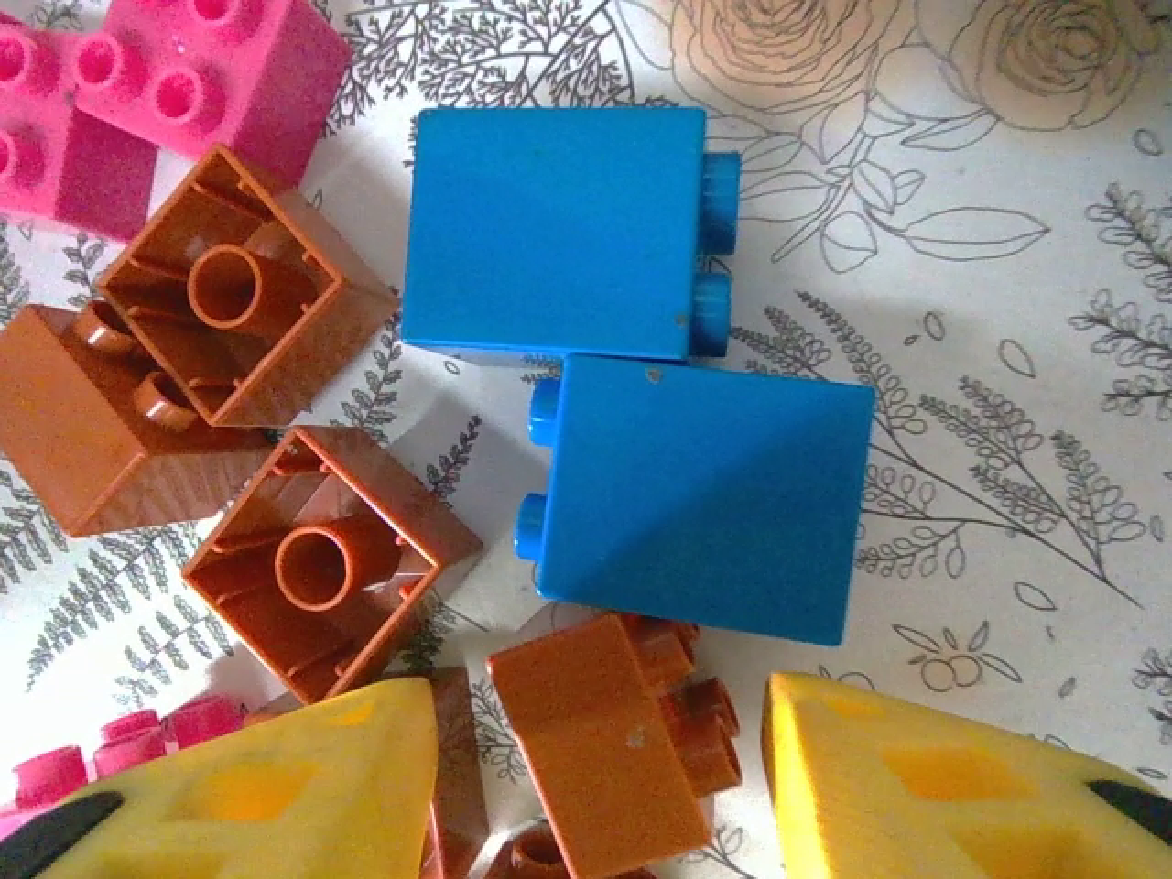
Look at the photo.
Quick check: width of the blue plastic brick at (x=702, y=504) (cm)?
3.8
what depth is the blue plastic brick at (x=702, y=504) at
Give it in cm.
8.8
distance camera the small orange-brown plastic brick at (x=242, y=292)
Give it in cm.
11.8
